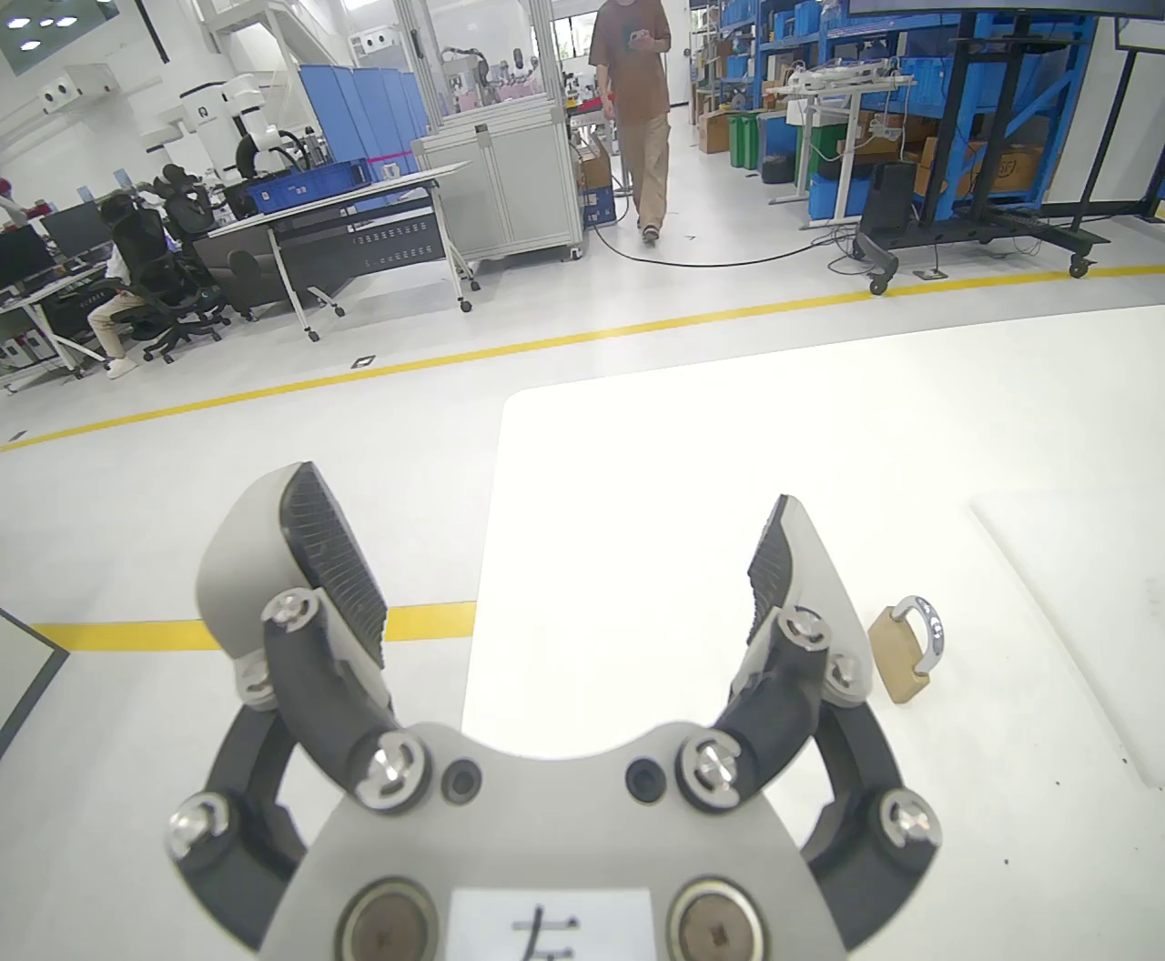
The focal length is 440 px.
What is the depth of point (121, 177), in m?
4.249
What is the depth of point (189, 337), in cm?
340.6
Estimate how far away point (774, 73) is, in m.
3.809
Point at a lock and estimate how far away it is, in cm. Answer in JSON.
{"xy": [904, 665], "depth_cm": 23.2}
